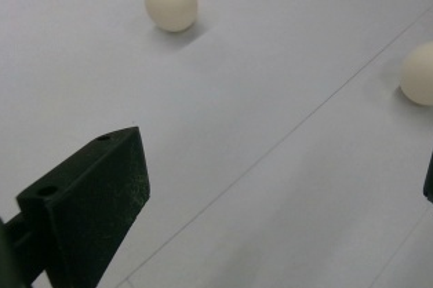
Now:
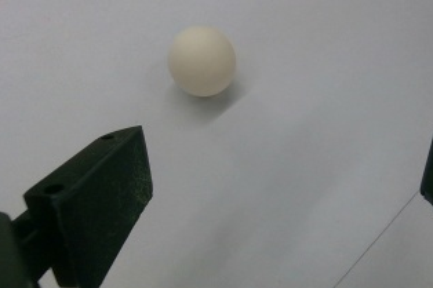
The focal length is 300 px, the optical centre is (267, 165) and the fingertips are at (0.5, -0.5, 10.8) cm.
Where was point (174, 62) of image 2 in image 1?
[150, 6]
